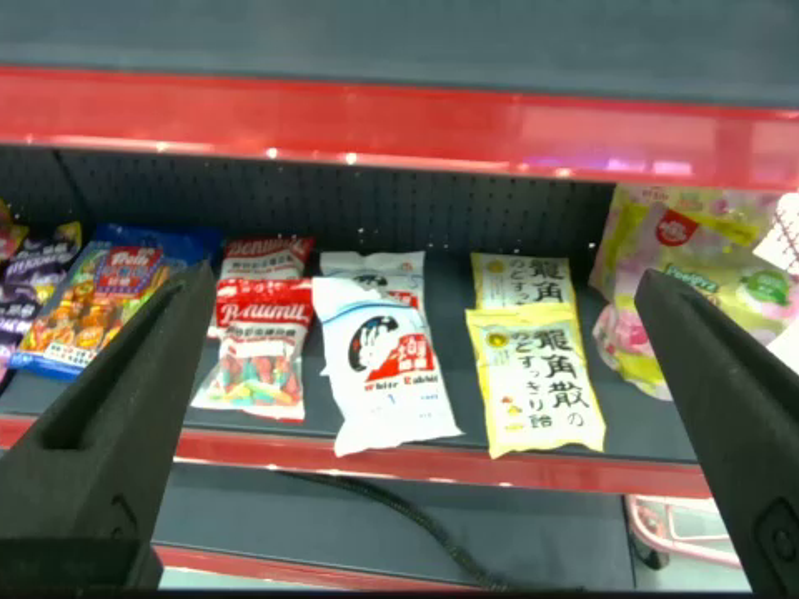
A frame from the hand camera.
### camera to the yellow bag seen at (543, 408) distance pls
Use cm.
59.8

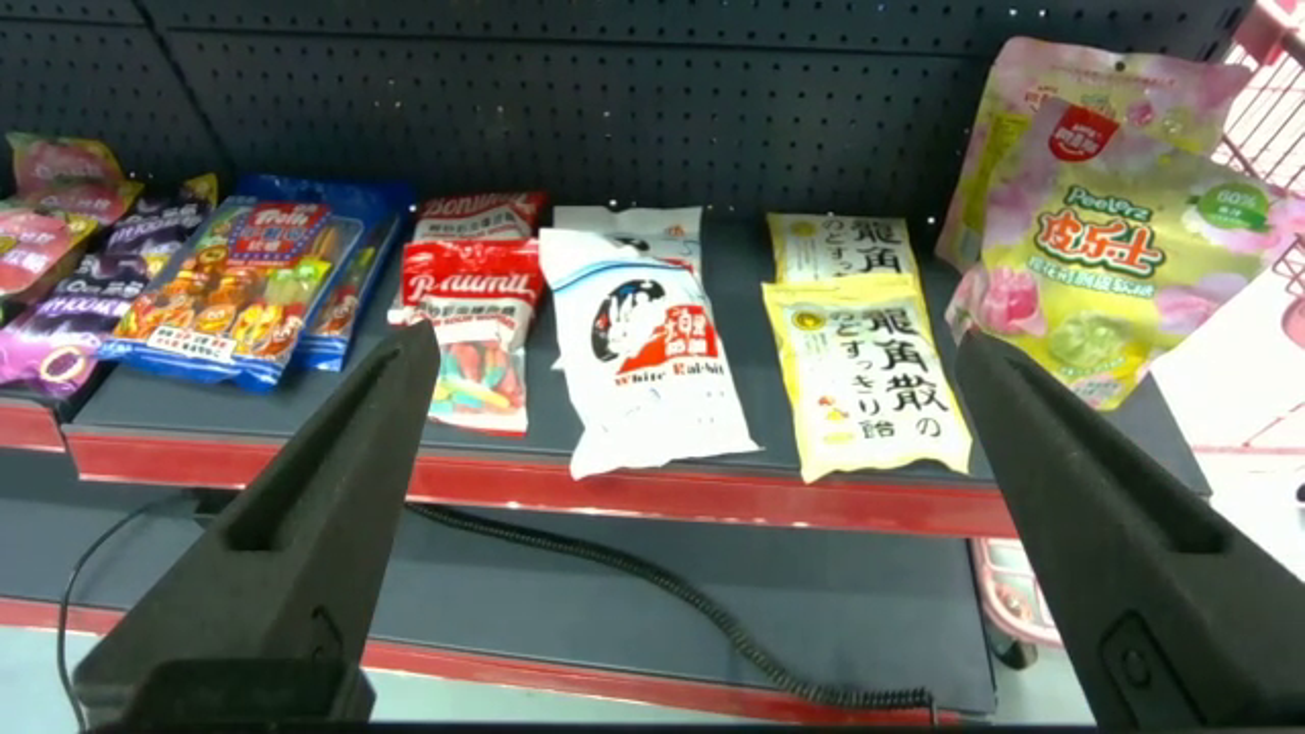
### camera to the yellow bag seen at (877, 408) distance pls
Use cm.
49.7

